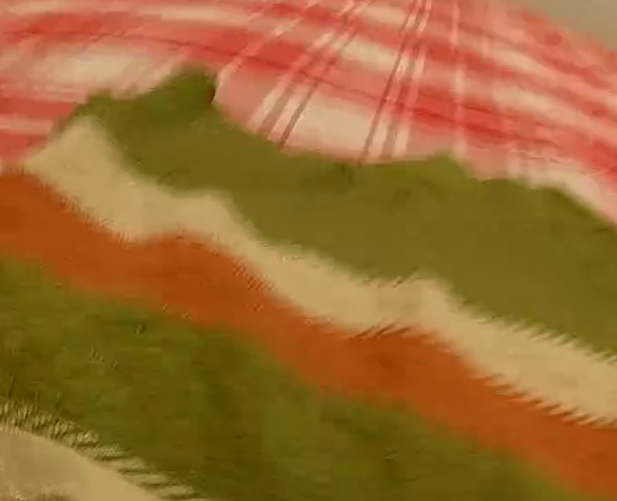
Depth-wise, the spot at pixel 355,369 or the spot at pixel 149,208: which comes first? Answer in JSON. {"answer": "spot at pixel 355,369"}
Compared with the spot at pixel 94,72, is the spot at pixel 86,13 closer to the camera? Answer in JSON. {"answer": false}
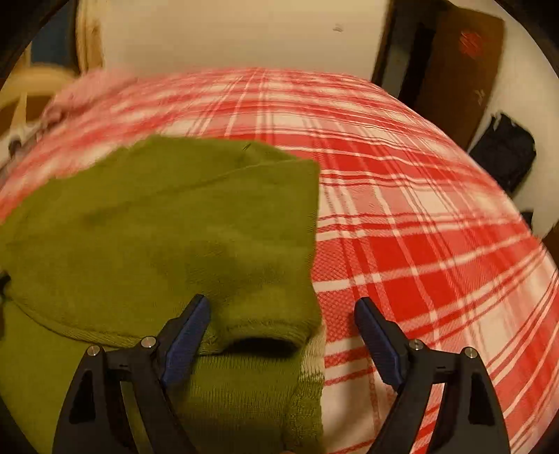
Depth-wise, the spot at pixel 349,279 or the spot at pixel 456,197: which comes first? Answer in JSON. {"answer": "spot at pixel 349,279"}
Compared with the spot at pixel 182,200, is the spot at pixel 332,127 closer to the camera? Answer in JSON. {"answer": false}
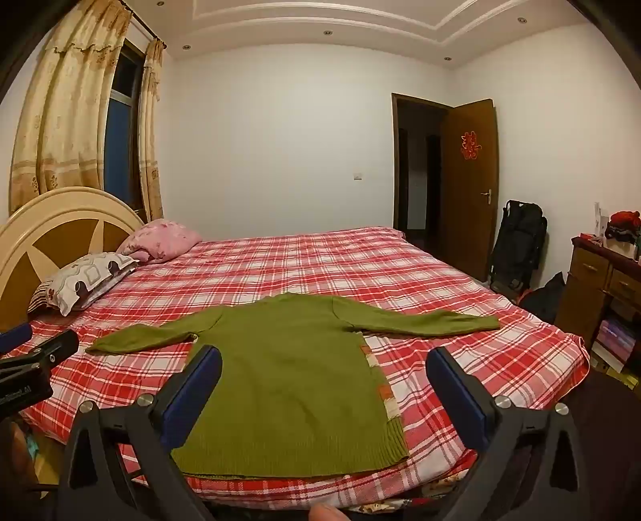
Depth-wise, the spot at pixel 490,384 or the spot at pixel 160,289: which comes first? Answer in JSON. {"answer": "spot at pixel 490,384"}
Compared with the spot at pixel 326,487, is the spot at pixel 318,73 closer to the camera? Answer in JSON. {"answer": false}
